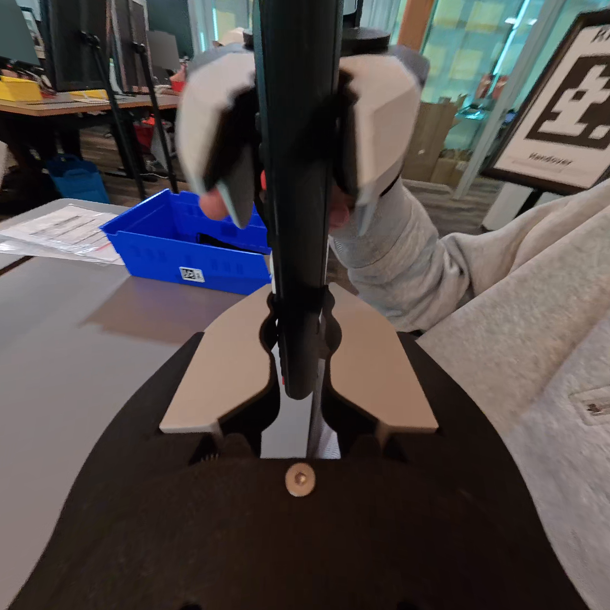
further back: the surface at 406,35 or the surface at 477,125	the surface at 477,125
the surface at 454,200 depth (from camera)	3.48 m
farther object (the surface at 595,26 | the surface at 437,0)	the surface at 437,0
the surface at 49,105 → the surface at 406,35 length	2.62 m
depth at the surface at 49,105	1.70 m
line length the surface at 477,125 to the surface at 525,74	1.28 m
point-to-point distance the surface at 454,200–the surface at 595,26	3.43 m
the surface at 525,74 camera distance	2.74 m
